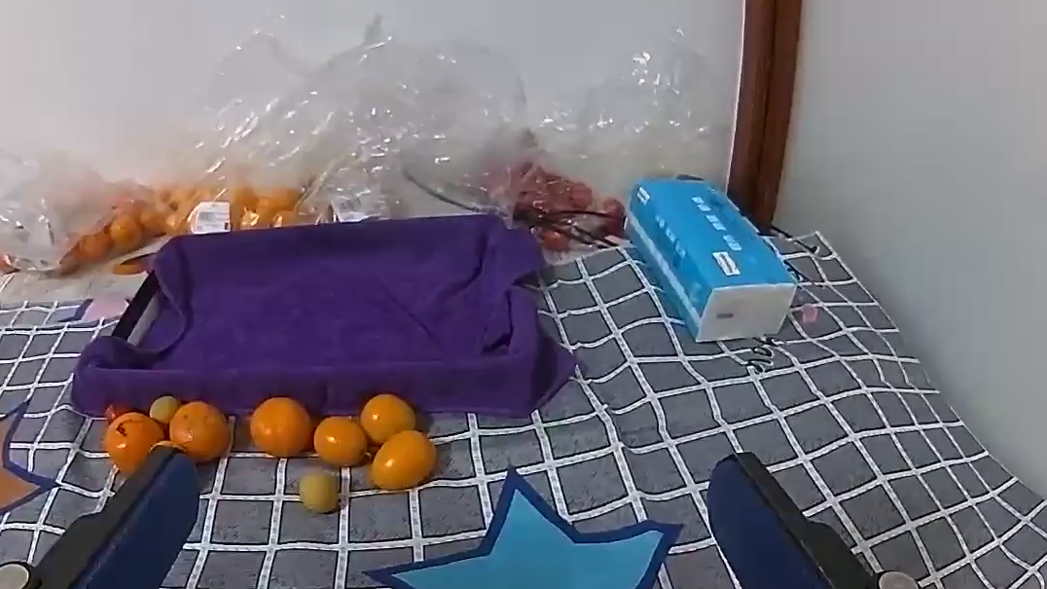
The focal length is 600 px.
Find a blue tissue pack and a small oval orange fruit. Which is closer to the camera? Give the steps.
Blue tissue pack: at (715, 272), depth ≈ 41.1 cm
Small oval orange fruit: at (283, 429), depth ≈ 36.0 cm
Compare the depths: 36.0 < 41.1
Closer to the camera: small oval orange fruit
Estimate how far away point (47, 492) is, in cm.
32.3
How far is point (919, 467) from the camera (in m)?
0.305
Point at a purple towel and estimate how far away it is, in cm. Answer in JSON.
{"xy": [423, 311], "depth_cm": 48.6}
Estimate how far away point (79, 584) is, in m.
0.063
